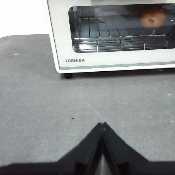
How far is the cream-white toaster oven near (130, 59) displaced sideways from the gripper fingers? Right 0.060 m
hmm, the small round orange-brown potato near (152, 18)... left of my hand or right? Right
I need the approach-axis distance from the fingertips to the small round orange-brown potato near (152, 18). 0.258 m
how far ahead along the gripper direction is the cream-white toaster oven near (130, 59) 0.274 m
